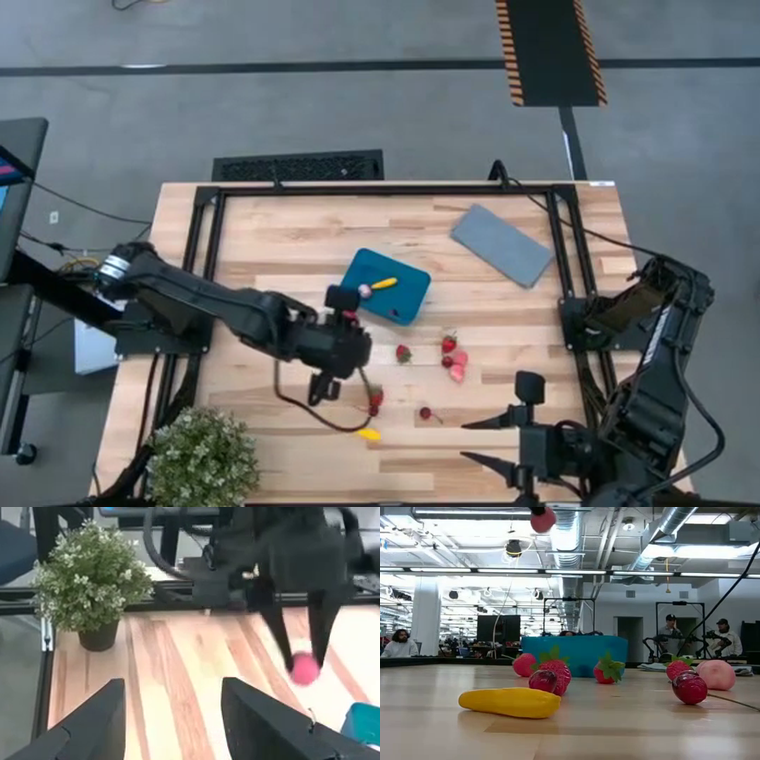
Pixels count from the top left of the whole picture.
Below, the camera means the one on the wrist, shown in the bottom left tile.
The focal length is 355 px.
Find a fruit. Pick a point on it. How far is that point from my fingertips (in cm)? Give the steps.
Where the fingertips would meet: at (175, 690), depth: about 10.9 cm
Fruit: at (302, 667), depth: about 32.9 cm
Ahead = object depth - fingertip depth = 32.9 - 10.9 = 22.0 cm
Right of the fingertips: about 14.0 cm
Down from the fingertips: about 1.6 cm
Straight-line distance = sqrt(ahead^2 + right^2 + down^2) = sqrt(22.0^2 + 14.0^2 + 1.6^2) = 26.1 cm
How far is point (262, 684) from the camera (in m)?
0.603
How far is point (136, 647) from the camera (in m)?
0.657
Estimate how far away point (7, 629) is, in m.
1.998
